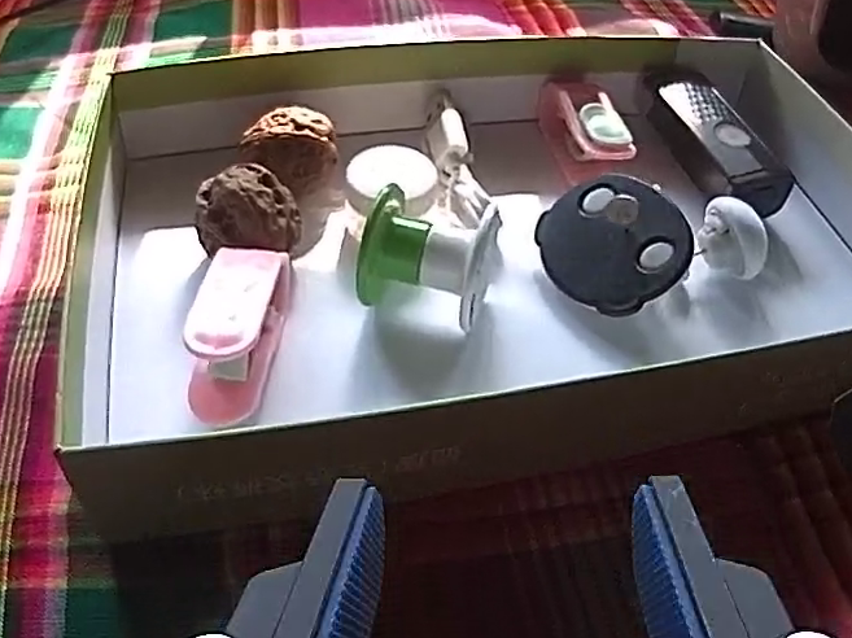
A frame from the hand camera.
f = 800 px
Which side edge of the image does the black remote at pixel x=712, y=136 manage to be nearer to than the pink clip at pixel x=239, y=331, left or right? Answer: right
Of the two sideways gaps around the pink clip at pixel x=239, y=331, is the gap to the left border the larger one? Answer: no
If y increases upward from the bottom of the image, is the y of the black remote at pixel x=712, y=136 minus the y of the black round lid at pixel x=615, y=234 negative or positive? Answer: positive
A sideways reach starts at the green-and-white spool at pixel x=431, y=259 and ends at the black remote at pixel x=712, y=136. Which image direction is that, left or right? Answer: right
